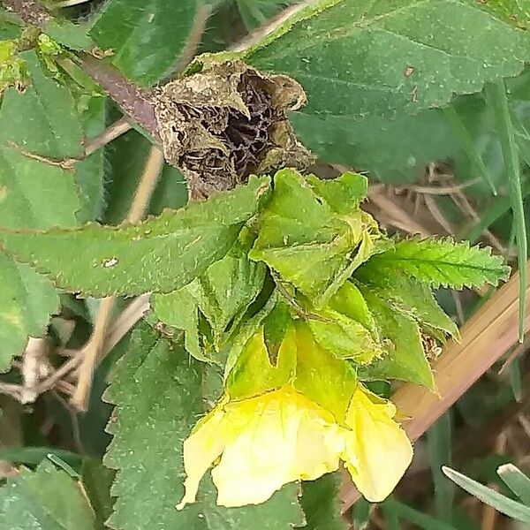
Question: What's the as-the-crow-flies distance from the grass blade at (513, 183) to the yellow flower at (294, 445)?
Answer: approx. 3.7 cm

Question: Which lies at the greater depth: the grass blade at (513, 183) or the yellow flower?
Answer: the grass blade

